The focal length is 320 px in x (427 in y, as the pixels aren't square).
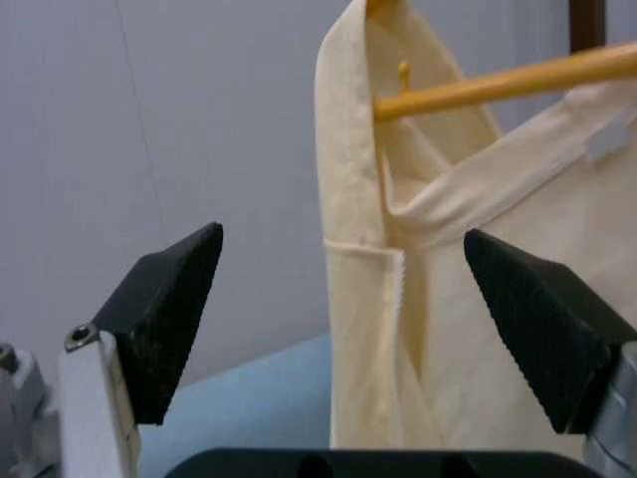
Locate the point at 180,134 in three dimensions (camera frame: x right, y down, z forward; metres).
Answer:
(-0.190, -0.113, 0.454)

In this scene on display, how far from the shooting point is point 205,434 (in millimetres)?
427

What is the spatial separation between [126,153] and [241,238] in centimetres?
17.8

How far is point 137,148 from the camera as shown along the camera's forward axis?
0.437 meters

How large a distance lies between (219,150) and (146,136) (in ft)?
0.318

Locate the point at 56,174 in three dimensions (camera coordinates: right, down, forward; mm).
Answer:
(-336, -65, 414)

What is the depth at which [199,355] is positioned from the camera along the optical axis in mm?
508

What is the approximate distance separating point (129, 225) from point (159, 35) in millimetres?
198

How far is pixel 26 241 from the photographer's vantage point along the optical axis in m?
0.416

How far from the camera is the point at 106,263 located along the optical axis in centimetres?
44.8

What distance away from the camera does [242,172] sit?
490mm

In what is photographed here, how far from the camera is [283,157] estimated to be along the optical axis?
507 millimetres

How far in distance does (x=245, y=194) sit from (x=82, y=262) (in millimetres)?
233

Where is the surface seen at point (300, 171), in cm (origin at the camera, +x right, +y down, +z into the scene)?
(-2.4, -8.4, 51.9)

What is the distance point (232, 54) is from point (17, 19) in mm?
250

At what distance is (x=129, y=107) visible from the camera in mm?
429

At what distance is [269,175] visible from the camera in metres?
0.504

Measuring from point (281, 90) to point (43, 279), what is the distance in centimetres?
38.3
